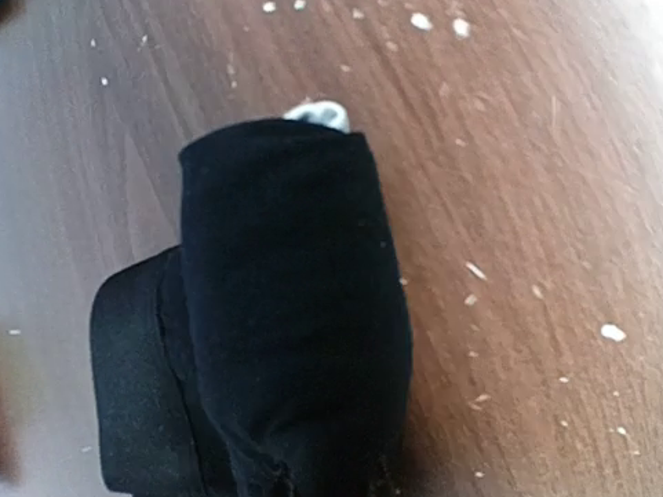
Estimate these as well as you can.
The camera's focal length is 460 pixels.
(1) Straight-line distance, pixel (538, 19) to pixel (474, 163)? I need it in cm. Answer in JSON.
Solution: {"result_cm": 4}
(2) Straight-line distance, pixel (556, 146) to pixel (228, 384)? I need it in cm. Answer in JSON.
Solution: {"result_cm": 8}
(3) Straight-line distance, pixel (142, 143) to pixel (614, 15)? I need it in cm. Answer in JSON.
Solution: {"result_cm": 14}
(4) Is pixel (228, 384) less than 5 centimeters from the camera? Answer in JSON.
Solution: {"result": false}
(5) Tell me how far into the scene pixel (538, 19) sits, measured from the camera. I need it in cm. Answer in JSON.
Solution: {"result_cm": 9}
(6) Estimate depth: pixel (142, 143). I need it in cm. Answer in JSON.
Solution: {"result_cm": 15}
(7) How far away from the viewer does pixel (474, 163) sit? I need it in cm. Answer in JSON.
Solution: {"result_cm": 10}
(8) How far is pixel (556, 146) from me, looking through this camera? I need it in cm. Answer in JSON.
Solution: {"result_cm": 9}
